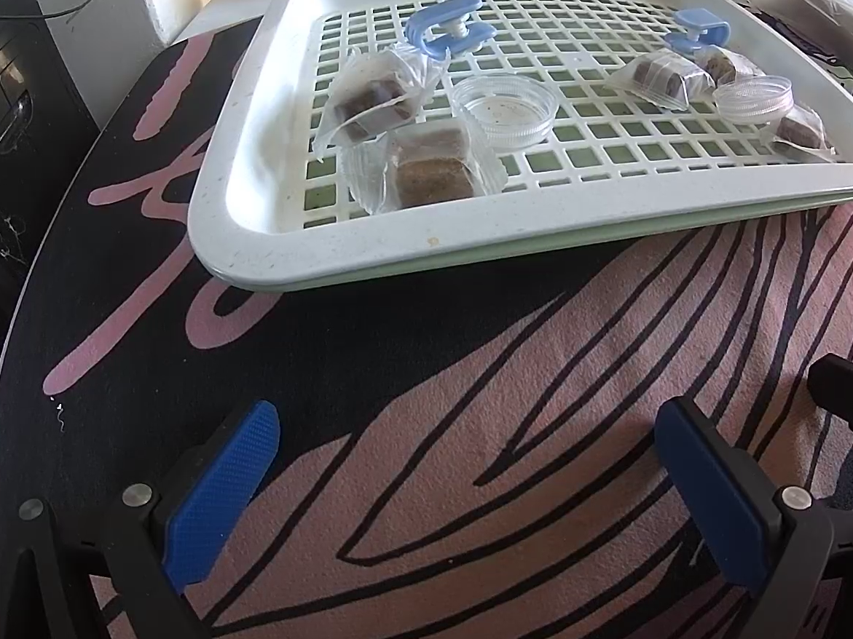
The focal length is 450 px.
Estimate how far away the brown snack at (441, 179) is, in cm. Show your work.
Actual size ≈ 2.1 cm
Edges: (396, 187), (469, 175)
Apparent size = √((469 − 396)² + (187 − 175)²) = 74 px
Distance = focal length × actual size / apparent size = 450 × 2.1 / 74 = 12.8 cm
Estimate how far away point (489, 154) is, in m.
0.127
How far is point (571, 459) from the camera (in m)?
0.107
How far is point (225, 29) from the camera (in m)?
0.263
